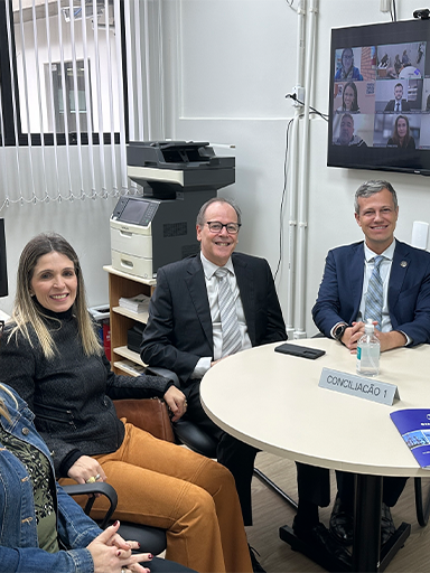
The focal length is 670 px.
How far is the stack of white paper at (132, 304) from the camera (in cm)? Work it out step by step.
Endpoints: (118, 303), (149, 303)
True size ≈ 18.8 cm
Size in pixels = 149 − 118 = 31 px
Depth = focal length × true size / size in pixels = 670 × 18.8 / 31 = 406.3 cm
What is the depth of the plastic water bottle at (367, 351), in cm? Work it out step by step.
Endpoints: (369, 320), (367, 376)
True size ≈ 18.9 cm
Size in pixels = √((369 − 367)² + (376 − 320)²) = 56 px
Depth = focal length × true size / size in pixels = 670 × 18.9 / 56 = 226.1 cm
